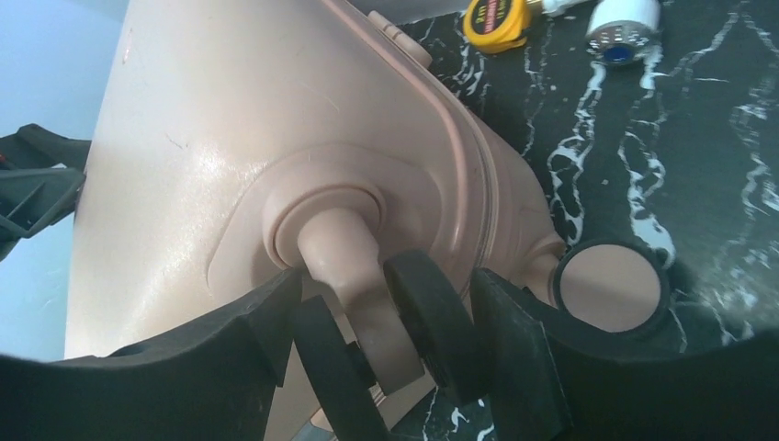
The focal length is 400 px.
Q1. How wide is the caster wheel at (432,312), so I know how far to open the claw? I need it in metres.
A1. Around 0.020 metres across.

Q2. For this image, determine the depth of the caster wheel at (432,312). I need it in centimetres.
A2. 11.8 centimetres from the camera.

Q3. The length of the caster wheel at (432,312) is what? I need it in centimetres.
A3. Around 5.0 centimetres long.

